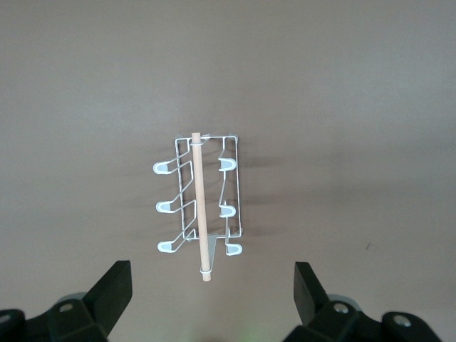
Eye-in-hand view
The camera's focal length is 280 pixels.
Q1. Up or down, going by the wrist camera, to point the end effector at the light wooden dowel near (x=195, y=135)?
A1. up

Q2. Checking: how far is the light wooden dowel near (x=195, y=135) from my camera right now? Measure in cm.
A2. 42.5 cm

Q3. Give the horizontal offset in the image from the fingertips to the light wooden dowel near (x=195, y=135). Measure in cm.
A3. left: 4.3 cm

